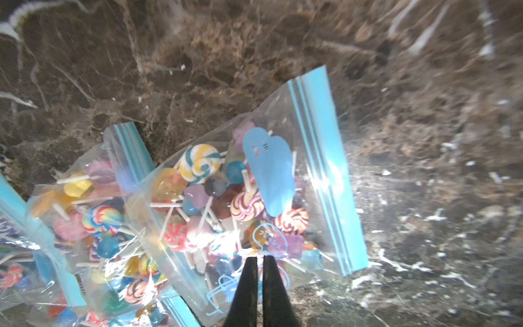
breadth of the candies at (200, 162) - 2.8 cm
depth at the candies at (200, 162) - 11.4 cm
